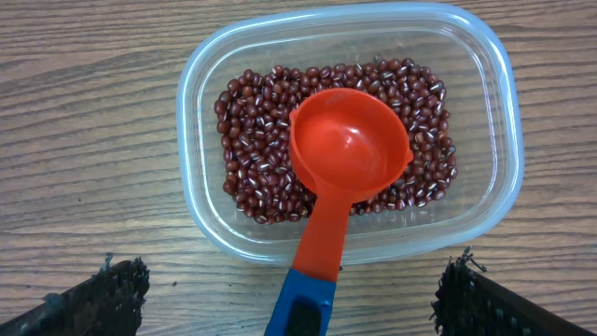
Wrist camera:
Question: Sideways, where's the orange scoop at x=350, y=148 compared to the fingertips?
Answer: 3 cm to the right

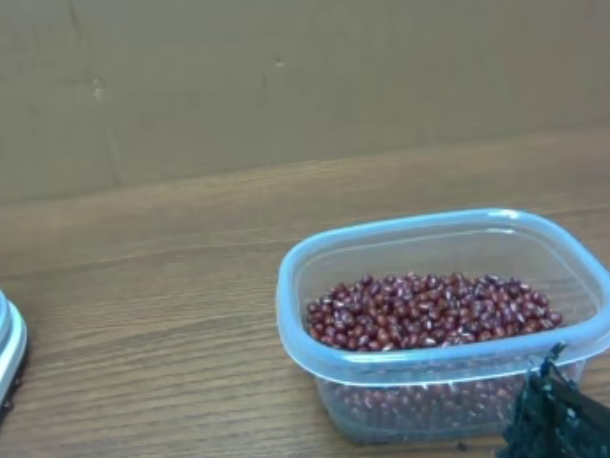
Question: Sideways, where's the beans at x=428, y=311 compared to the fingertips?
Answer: 10 cm to the right

